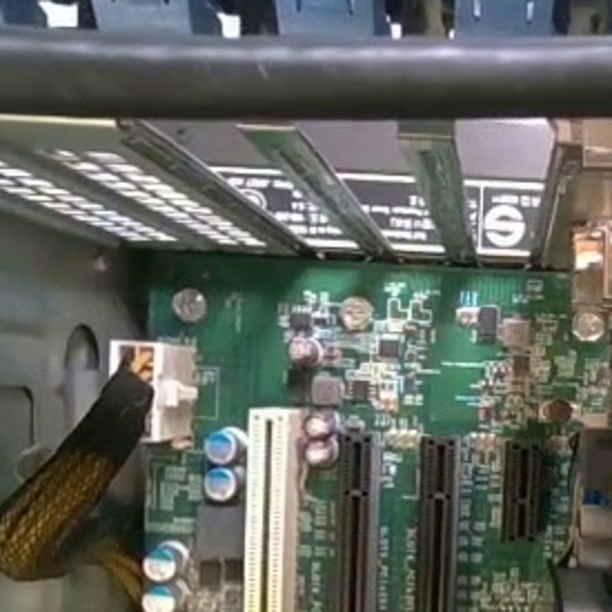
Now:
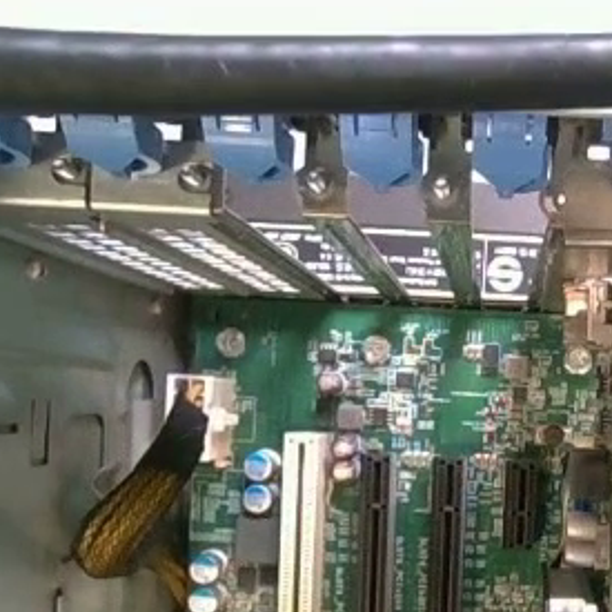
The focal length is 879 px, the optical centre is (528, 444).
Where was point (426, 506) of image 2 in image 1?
[413, 492]
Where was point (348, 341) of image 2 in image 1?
[324, 303]
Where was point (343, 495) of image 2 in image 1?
[319, 479]
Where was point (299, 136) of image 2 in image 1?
[229, 21]
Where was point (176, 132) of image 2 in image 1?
[68, 14]
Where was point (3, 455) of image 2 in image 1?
out of view
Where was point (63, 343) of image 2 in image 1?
out of view
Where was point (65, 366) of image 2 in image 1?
out of view
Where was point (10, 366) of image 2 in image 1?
out of view
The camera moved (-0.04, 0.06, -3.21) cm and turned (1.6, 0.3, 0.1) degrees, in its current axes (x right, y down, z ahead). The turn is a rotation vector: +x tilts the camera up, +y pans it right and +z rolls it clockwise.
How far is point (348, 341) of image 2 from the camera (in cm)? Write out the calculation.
In image 1: (324, 303)
Lens distortion: small
Corrected for the turn = (324, 303) rotated by (-1.6, -0.3, -0.1) degrees = (320, 328)
Parallax in x = 320 - 348 = -28 px
Pixels from centre = 320 - 528 = -208 px
Depth = (focal length * move right - pixels from centre * move ahead) / parallax = (879 * (-0.04) - (-208) * (-3.21)) / (-28) = (-35.16 - 667.68) / (-28) = -702.84 / (-28) = 25.1 cm
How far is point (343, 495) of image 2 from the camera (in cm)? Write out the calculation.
In image 1: (319, 479)
Lens distortion: small
Corrected for the turn = (319, 479) rotated by (-1.6, -0.3, -0.1) degrees = (314, 504)
Parallax in x = 314 - 343 = -29 px
Pixels from centre = 314 - 528 = -214 px
Depth = (focal length * move right - pixels from centre * move ahead) / parallax = (879 * (-0.04) - (-214) * (-3.21)) / (-29) = (-35.16 - 686.94) / (-29) = -722.1 / (-29) = 24.9 cm
